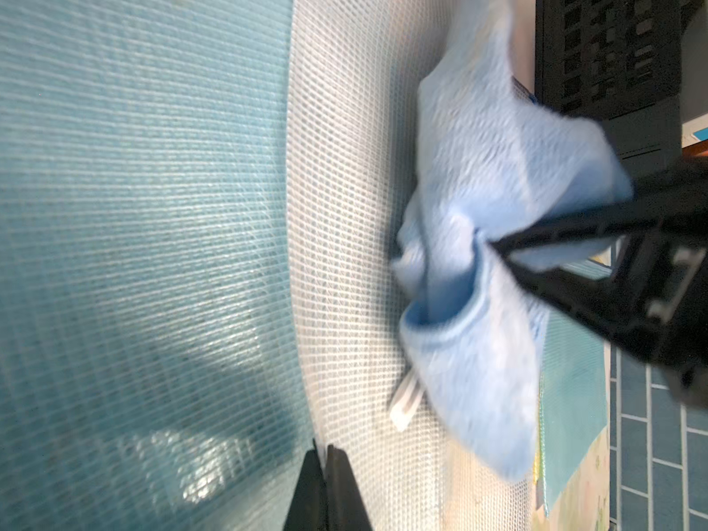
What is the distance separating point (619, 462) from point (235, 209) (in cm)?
86.4

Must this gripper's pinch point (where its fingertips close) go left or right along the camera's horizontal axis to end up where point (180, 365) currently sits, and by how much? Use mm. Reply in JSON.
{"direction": "left", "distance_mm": 37}

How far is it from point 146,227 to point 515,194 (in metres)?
0.119

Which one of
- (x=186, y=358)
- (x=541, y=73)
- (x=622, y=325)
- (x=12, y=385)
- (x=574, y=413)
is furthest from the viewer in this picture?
(x=574, y=413)

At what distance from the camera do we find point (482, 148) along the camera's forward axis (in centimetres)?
11.0

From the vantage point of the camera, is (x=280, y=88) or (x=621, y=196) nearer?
(x=280, y=88)

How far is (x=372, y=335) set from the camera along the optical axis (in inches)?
4.84

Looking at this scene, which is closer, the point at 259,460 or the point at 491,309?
the point at 259,460

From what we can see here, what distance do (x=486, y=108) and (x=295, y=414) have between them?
0.386 ft

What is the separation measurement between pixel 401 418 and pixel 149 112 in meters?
0.139

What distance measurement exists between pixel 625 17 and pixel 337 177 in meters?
0.322

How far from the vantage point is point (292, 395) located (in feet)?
0.315

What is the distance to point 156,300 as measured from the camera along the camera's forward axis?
7.1 cm

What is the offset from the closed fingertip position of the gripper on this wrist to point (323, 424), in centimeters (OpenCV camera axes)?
(-0.2, -0.2, 1.3)

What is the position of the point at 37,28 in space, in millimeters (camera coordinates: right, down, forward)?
(-65, -46, 58)

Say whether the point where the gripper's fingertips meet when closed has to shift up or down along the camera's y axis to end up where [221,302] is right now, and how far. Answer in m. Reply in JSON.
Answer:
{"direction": "up", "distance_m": 0.046}

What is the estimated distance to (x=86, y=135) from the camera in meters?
0.062

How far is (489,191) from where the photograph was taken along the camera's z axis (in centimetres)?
11.3

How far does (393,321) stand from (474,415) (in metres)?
0.047

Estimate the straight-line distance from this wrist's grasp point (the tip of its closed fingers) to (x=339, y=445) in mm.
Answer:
19

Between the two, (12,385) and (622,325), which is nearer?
(12,385)

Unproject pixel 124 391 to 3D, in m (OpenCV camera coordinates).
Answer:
(-0.056, 0.029, 0.065)

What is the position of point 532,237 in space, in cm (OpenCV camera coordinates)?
(7.3, -1.0, 13.3)

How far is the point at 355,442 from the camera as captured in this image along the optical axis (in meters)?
0.115

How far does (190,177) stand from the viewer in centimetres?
7.7

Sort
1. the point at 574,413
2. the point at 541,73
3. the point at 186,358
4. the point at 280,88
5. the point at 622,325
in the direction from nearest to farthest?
1. the point at 186,358
2. the point at 280,88
3. the point at 622,325
4. the point at 541,73
5. the point at 574,413

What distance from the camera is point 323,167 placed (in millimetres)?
107
